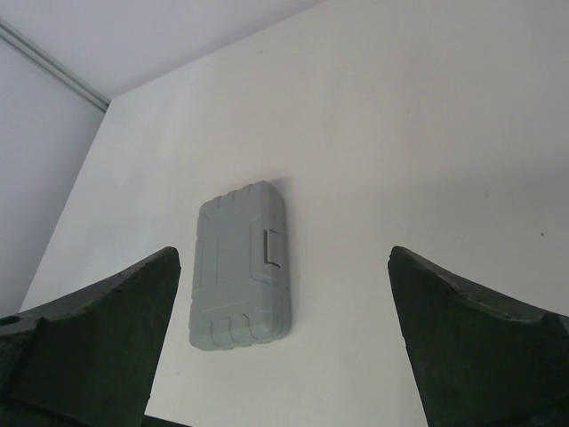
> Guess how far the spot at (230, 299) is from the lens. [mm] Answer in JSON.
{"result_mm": 392}
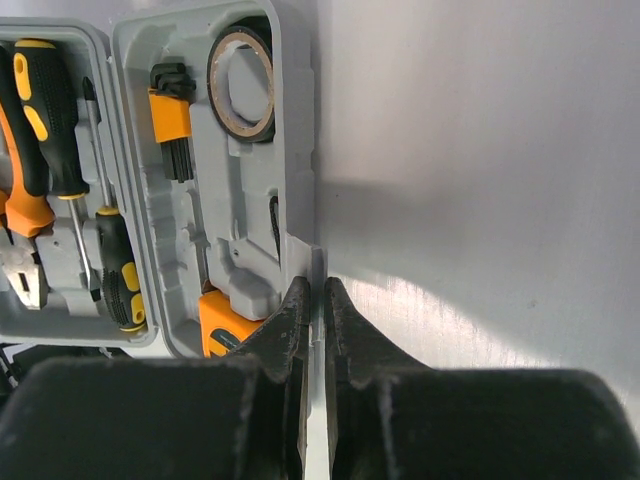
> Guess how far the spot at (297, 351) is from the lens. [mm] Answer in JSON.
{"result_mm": 82}
